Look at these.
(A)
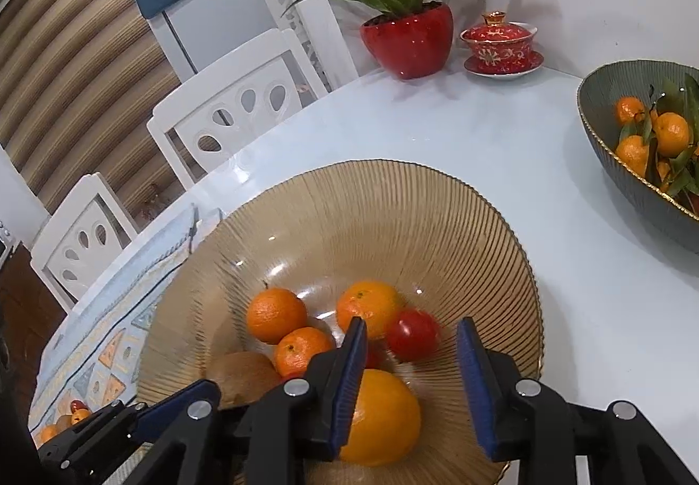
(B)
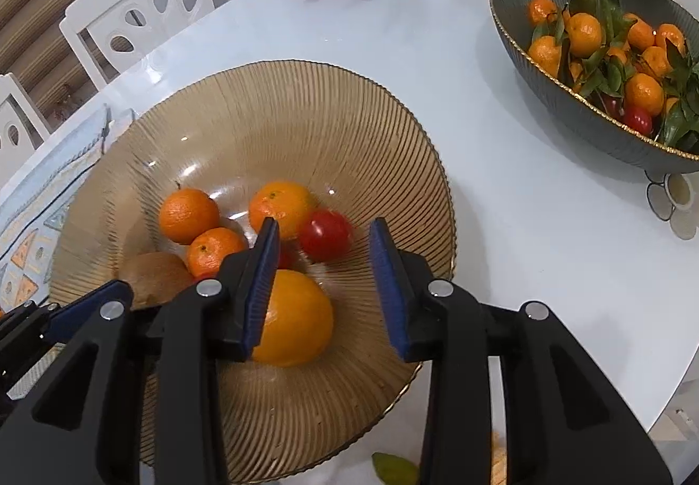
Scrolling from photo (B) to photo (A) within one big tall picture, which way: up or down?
up

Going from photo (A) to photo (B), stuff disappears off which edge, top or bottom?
top

